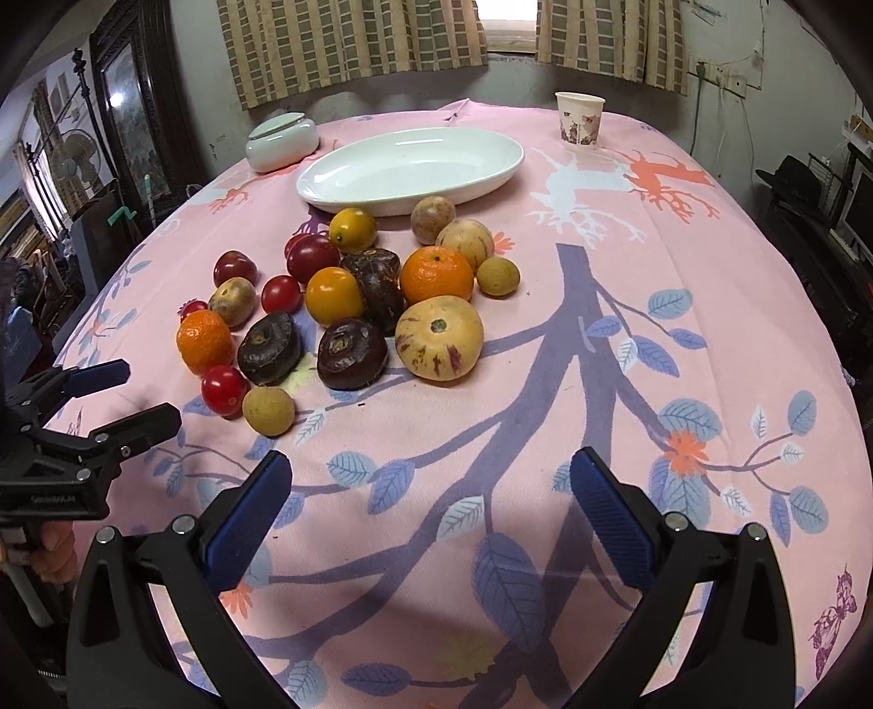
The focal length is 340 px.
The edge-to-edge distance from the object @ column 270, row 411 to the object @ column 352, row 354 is 0.020m.
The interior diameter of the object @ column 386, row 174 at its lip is 0.241m.
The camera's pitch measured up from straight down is 38 degrees.
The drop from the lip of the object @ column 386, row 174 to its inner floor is 0.031m.
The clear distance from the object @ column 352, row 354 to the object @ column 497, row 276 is 0.073m.
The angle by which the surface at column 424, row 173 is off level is 0 degrees.
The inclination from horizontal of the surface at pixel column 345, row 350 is 10 degrees.
